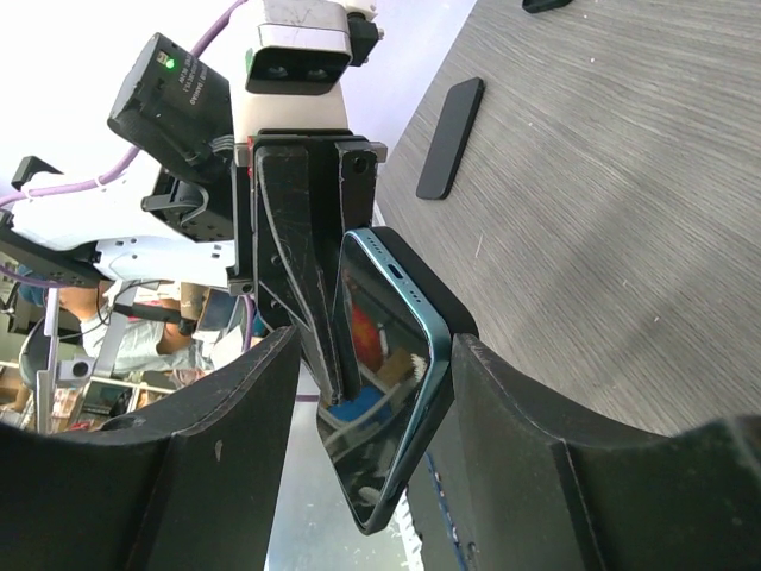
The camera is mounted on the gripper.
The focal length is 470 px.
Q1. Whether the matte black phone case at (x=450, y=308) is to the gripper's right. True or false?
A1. true

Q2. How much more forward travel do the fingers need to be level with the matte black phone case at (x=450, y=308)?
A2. 0.5 in

